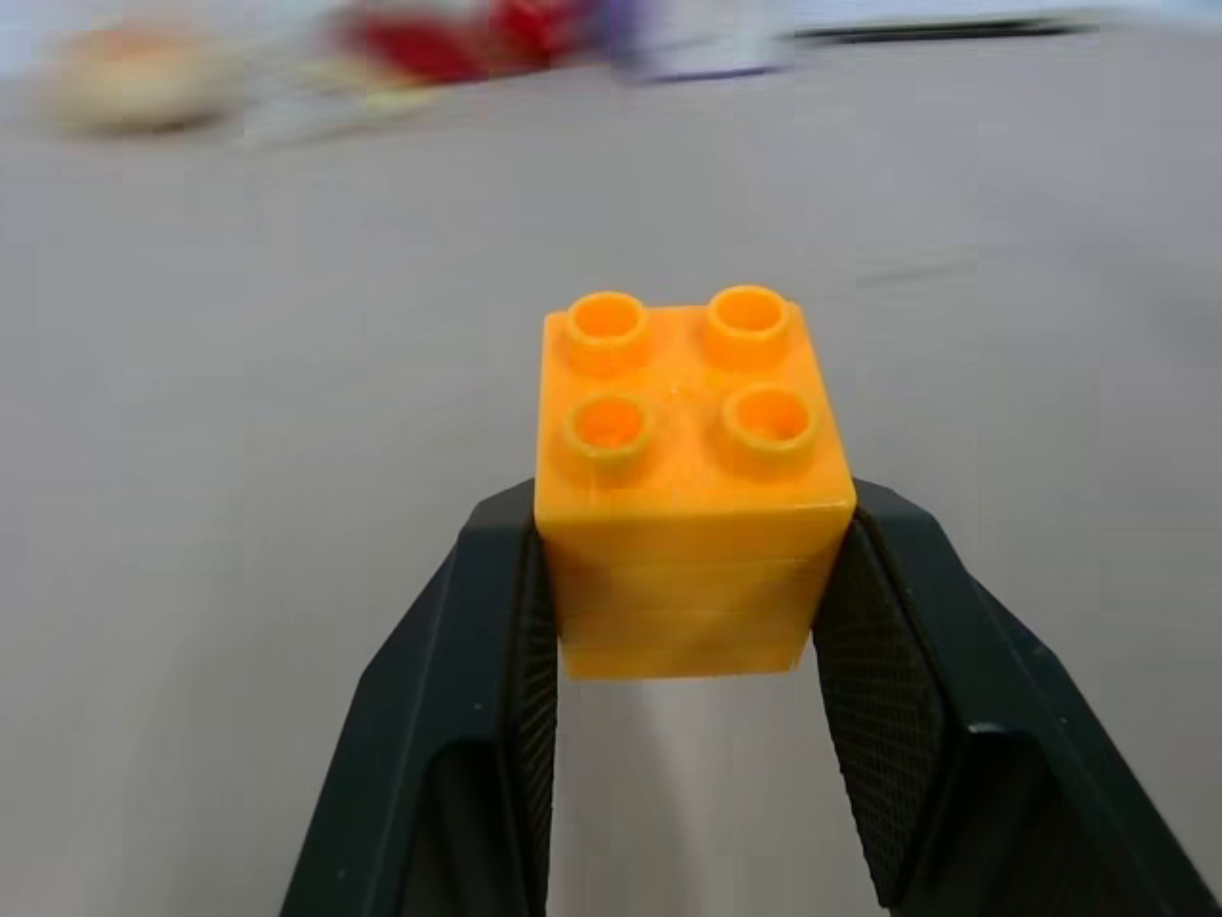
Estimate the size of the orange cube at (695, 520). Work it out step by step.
True span ≈ 4.6 cm
Edge pixels: (687, 306), (701, 673)
Span in the image = √((701 - 687)² + (673 - 306)²) = 367 px
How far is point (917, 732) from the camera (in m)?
0.06
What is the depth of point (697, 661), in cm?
9.6
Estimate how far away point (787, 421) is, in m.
0.08
